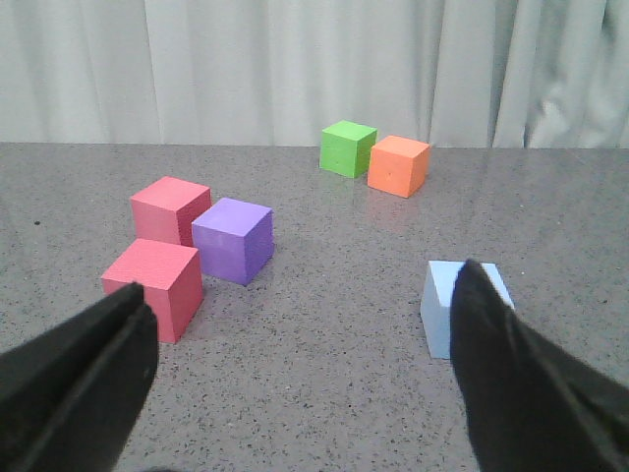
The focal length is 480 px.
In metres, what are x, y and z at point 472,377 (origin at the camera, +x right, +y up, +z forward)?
(0.032, -0.033, 0.099)

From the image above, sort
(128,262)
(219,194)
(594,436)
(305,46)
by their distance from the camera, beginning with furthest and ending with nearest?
(305,46)
(219,194)
(128,262)
(594,436)

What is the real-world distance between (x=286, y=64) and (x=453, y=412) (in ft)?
1.795

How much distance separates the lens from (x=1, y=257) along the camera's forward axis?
516mm

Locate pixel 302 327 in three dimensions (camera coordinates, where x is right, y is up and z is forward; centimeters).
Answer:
(-1.2, -10.3, 43.7)

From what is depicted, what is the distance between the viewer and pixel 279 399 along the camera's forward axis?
0.370m

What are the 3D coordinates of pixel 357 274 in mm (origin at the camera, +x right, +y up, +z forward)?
(44, -64, 505)

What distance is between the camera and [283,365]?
0.399 m

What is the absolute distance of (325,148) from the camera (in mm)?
706

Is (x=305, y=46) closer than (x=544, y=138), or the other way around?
(x=305, y=46)

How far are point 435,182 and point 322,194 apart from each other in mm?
170

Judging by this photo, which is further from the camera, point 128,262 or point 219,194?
point 219,194

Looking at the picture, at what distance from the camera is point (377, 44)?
720mm

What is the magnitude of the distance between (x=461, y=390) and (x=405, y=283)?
1.303ft

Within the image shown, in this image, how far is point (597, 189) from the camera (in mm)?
691

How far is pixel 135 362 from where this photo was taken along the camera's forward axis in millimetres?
93

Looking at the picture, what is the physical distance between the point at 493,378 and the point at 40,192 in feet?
2.231

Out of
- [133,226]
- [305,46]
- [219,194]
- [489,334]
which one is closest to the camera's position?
[489,334]

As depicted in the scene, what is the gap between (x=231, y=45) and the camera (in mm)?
715

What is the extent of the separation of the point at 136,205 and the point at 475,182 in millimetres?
462

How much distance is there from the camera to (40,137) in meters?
0.779

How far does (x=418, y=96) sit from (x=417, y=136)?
0.067m

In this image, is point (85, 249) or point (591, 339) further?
point (85, 249)
